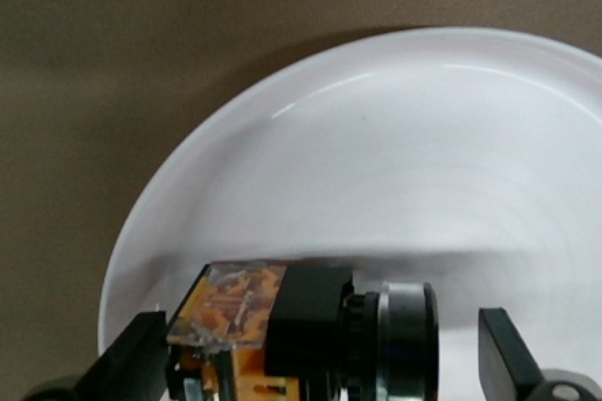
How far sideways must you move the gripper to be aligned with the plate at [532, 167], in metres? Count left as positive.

-0.062

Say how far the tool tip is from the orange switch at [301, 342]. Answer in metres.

0.039

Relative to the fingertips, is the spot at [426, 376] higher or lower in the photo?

lower

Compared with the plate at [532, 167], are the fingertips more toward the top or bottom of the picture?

bottom

